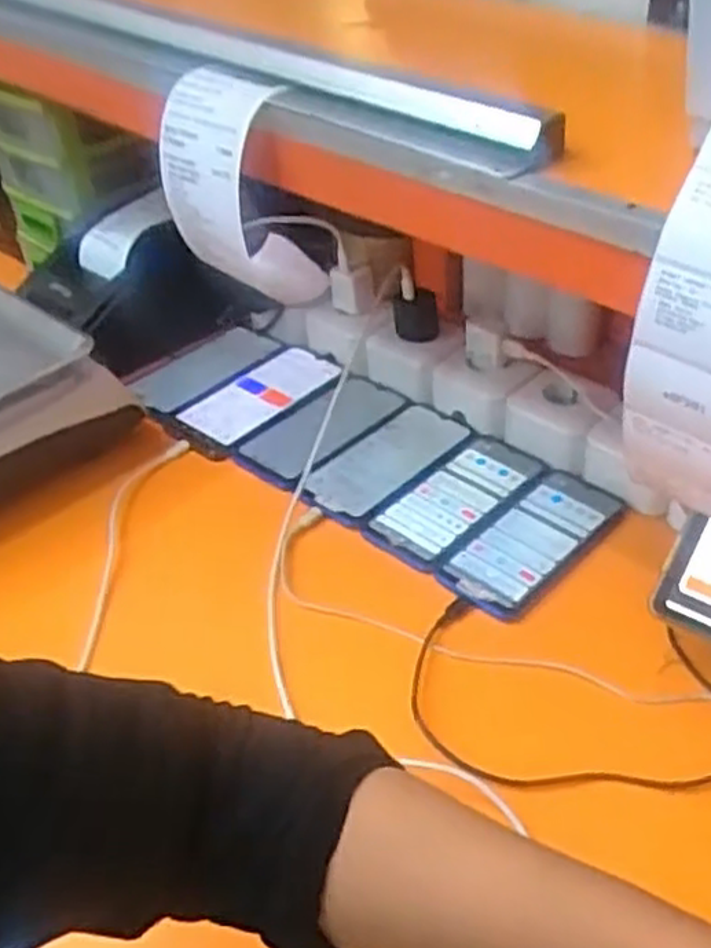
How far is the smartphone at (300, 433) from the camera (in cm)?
80.9
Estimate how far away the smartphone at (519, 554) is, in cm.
69.7
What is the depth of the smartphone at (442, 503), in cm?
73.7
